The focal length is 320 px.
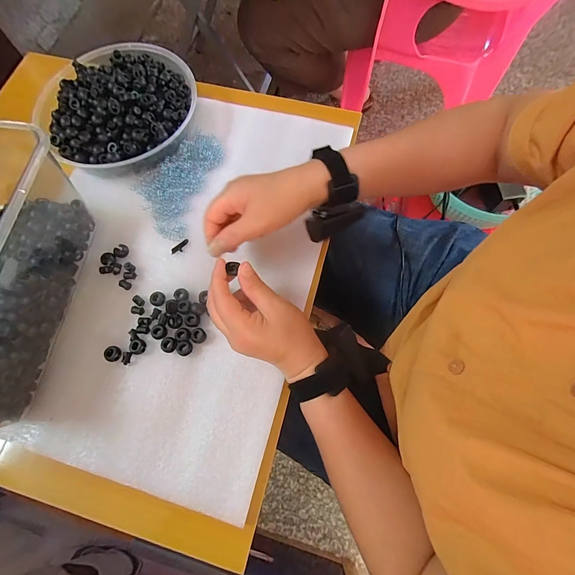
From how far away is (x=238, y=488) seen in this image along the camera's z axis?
1.085 ft

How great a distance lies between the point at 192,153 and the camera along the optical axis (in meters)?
0.458

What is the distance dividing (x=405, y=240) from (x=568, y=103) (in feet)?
0.746

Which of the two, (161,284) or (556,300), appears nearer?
(556,300)

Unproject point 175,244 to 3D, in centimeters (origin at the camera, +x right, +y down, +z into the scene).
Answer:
(-14.6, -5.6, 42.3)

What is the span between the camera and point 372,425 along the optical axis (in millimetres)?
342

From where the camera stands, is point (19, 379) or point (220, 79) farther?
point (220, 79)

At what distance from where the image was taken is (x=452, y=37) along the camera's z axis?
2.469 ft

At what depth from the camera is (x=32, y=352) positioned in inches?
13.56

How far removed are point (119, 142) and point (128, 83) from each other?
0.092 meters

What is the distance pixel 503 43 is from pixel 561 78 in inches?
22.43

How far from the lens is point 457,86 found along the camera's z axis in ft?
2.633

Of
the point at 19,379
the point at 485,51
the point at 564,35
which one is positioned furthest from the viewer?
the point at 564,35

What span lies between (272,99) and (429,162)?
0.913 ft

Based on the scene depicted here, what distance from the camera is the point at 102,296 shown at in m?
0.401

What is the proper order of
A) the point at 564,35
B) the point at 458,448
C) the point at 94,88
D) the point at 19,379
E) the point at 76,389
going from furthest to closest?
1. the point at 564,35
2. the point at 94,88
3. the point at 76,389
4. the point at 19,379
5. the point at 458,448

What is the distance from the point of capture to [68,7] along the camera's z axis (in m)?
1.220

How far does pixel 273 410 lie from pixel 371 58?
830 mm

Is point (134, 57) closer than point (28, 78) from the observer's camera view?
Yes

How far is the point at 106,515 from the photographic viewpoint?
1.108ft

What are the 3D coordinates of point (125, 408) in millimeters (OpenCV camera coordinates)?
(-180, 134, 359)

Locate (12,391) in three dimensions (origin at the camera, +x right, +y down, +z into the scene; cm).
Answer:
(-27.5, 10.4, 32.5)

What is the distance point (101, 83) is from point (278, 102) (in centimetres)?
24.8
